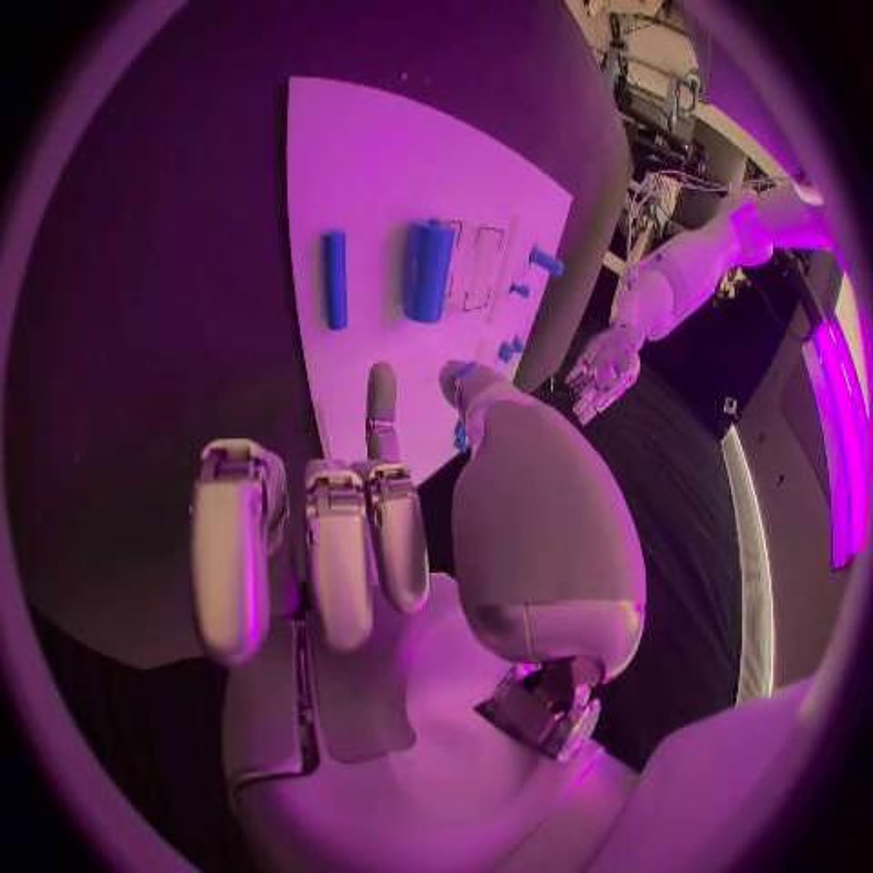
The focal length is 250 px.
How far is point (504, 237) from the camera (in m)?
0.225
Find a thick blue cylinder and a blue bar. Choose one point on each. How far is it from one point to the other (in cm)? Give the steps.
Thick blue cylinder: pixel (428, 246), depth ≈ 14.6 cm
Blue bar: pixel (335, 240), depth ≈ 11.3 cm
Gap in the image plane ≈ 5.3 cm
Depth gap = 14.6 - 11.3 = 3.3 cm
Straight-line distance = √(gap in the image plane² + depth gap²) = √(5.3² + 3.3²) = 6.2 cm
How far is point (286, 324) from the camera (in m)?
0.133
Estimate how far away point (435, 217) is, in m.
0.165
